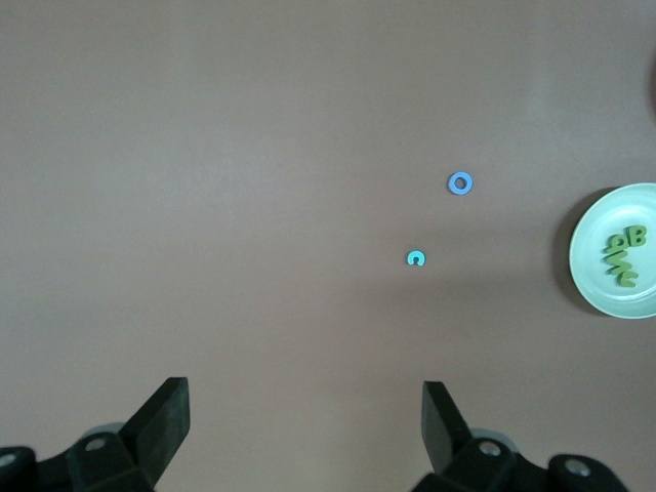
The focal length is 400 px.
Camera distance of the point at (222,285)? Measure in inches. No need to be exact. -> 24 inches
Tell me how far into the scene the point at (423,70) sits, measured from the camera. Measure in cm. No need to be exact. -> 57 centimetres
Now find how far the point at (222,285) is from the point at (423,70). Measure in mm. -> 438 millimetres
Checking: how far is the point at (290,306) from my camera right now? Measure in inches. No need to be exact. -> 24 inches
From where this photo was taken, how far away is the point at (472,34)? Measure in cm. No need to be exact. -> 56 centimetres
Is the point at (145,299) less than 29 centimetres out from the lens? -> no
